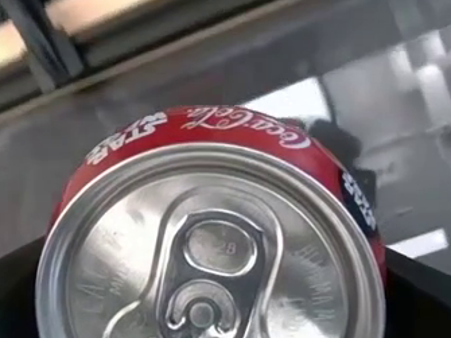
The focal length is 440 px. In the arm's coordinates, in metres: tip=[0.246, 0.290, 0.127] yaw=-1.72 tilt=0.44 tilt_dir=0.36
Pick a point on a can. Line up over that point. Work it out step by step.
Can: at (210, 314)
Where the gripper would land: (203, 255)
Offset right in the image: about 0.005 m
Offset up in the image: about -0.007 m
Image right, in the arm's axes = (cos(yaw), sin(yaw)) = (cos(-1.72), sin(-1.72)) = (-0.149, -0.989)
Image up, in the arm's axes = (-sin(yaw), cos(yaw)) = (0.989, -0.149)
Move = offset right * image right + offset up * image up = 0.005 * (-0.149, -0.989) + (-0.007) * (0.989, -0.149) = (-0.008, -0.004) m
Goal = tip + move = (0.246, 0.290) + (-0.008, -0.004) = (0.238, 0.286) m
Length of the move = sqrt((-0.008)^2 + (-0.004)^2) = 0.009 m
Already lined up (within 0.02 m)? 0.009 < 0.02, so yes
